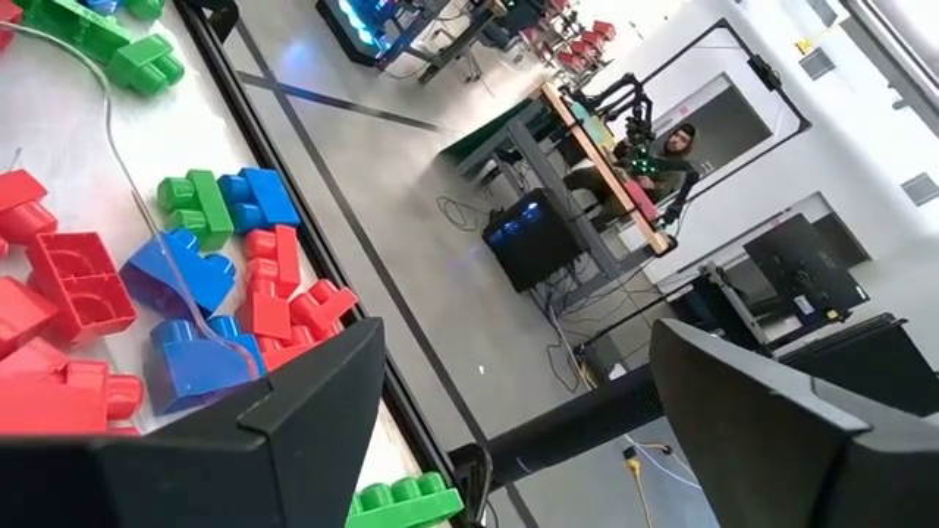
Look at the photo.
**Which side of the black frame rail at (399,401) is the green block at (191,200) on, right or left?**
left

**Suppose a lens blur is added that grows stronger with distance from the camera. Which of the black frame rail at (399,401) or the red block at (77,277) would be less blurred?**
the red block

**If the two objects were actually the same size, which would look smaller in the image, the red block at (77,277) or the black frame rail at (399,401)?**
the black frame rail

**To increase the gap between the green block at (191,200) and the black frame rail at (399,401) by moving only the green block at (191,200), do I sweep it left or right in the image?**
left

